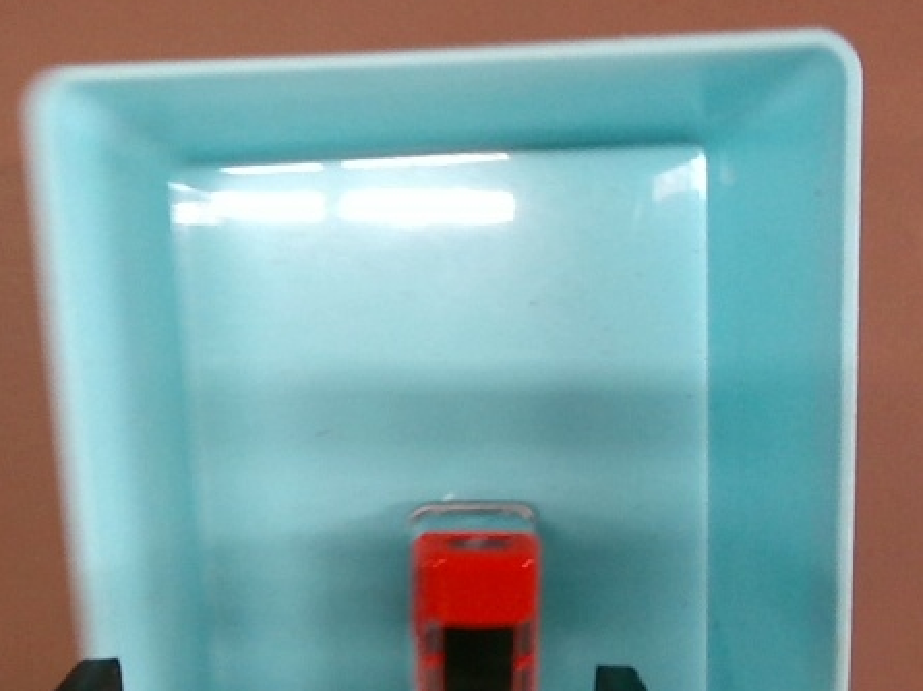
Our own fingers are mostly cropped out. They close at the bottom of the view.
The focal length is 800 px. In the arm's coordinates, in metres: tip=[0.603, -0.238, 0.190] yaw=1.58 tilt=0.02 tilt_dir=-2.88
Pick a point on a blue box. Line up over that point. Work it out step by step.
Blue box: at (356, 288)
Where the gripper would land: (392, 493)
Gap right in the image ~ -0.012 m
Gap up in the image ~ 0.088 m
Image right, in the arm's axes = (cos(yaw), sin(yaw)) = (cos(1.58), sin(1.58)) = (-0.009, 1.000)
Image up, in the arm's axes = (-sin(yaw), cos(yaw)) = (-1.000, -0.009)
Move = gap right * image right + gap up * image up = -0.012 * (-0.009, 1.000) + 0.088 * (-1.000, -0.009) = (-0.088, -0.013) m
New position = tip + move = (0.603, -0.238) + (-0.088, -0.013) = (0.515, -0.251) m
Distance to move = sqrt((-0.088)**2 + (-0.013)**2) = 0.089 m
Lined up before the move (within 0.02 m)? 0.089 >= 0.02, so no
